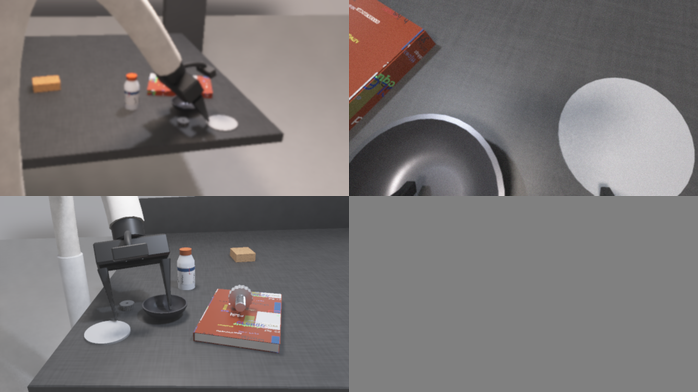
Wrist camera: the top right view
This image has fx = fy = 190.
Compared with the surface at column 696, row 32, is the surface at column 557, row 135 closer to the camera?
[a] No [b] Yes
b
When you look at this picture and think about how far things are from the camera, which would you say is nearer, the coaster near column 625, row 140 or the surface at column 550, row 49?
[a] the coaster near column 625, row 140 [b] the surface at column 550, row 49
a
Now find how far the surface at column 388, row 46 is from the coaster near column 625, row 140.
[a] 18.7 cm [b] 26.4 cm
a
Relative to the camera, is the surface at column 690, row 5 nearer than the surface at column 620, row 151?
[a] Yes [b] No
b
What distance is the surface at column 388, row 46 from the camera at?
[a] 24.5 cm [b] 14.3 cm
b
